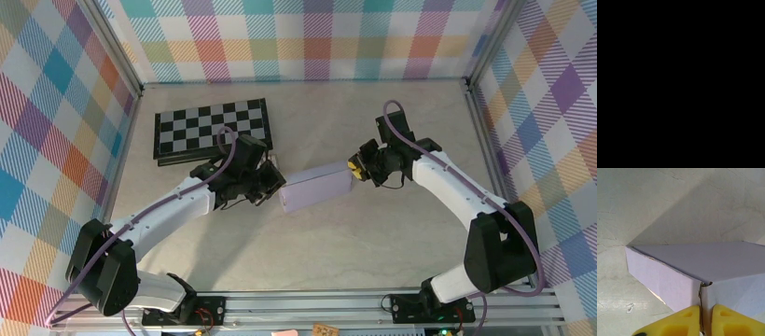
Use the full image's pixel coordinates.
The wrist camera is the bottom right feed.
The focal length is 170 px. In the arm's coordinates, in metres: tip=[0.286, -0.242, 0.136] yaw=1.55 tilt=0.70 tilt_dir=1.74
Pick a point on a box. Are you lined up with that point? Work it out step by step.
Box: at (740, 265)
Going straight down, the gripper lands at: (680, 294)
Gap right in the image ≈ 0.051 m
Gap up in the image ≈ 0.011 m
Image right, in the arm's axes = (cos(yaw), sin(yaw)) = (cos(1.55), sin(1.55)) = (0.021, 1.000)
Image up, in the arm's axes = (-sin(yaw), cos(yaw)) = (-1.000, 0.021)
Move = gap right * image right + gap up * image up = 0.051 * (0.021, 1.000) + 0.011 * (-1.000, 0.021) = (-0.010, 0.051) m
Goal = tip + move = (0.286, -0.242) + (-0.010, 0.051) = (0.276, -0.191) m
Length of the move = sqrt((-0.010)^2 + 0.051^2) = 0.052 m
Lined up (within 0.02 m)? 0.052 >= 0.02, so no
